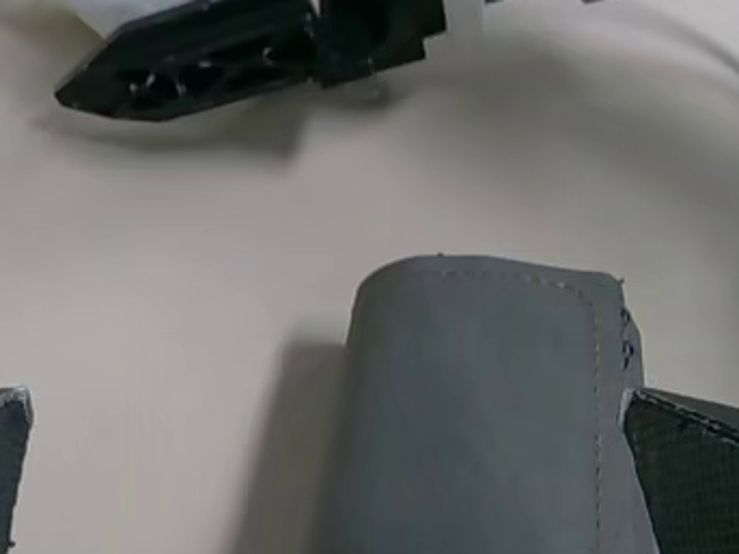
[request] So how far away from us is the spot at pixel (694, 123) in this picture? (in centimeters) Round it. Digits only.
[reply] 29
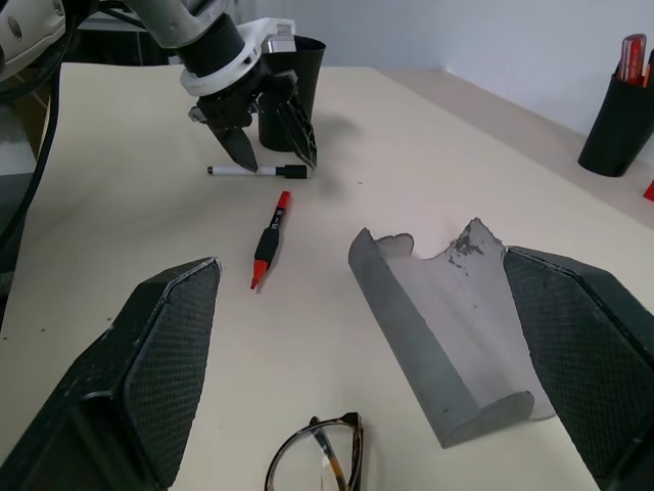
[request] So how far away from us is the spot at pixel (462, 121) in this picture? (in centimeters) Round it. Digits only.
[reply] 66
